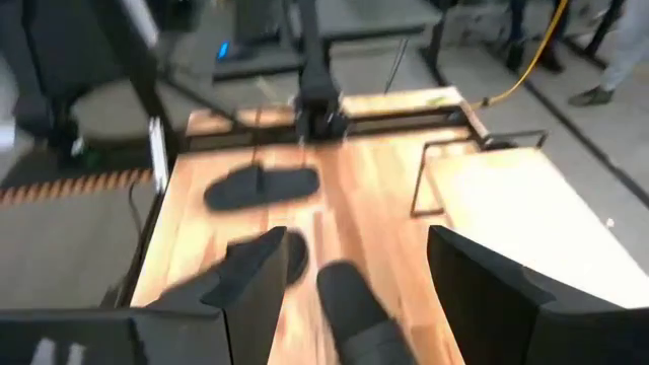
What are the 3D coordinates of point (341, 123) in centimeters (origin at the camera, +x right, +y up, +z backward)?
(2.5, 14.5, -80.9)

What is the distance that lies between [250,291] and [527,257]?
446 millimetres

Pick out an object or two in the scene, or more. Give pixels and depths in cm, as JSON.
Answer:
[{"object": "shelf", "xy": [507, 212], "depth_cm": 47.1}, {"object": "slides", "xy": [262, 188], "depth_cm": 66.2}]

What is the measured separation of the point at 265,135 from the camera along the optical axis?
814 millimetres

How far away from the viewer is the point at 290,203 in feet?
2.261

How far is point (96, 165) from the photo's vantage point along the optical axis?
2.621 ft

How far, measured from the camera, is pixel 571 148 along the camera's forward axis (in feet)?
6.834

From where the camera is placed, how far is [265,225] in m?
0.651

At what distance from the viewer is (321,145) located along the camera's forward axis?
0.815 meters

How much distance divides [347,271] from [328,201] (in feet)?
0.611

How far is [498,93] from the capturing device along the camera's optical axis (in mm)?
2492

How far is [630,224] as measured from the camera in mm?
1665

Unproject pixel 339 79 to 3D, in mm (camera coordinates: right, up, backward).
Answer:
(66, 823, -2641)

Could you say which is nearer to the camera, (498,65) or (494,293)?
(494,293)

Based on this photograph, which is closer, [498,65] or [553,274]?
[553,274]

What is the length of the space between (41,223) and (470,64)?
3.203 m

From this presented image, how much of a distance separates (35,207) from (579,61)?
161.86 inches

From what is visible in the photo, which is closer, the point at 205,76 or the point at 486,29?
the point at 205,76
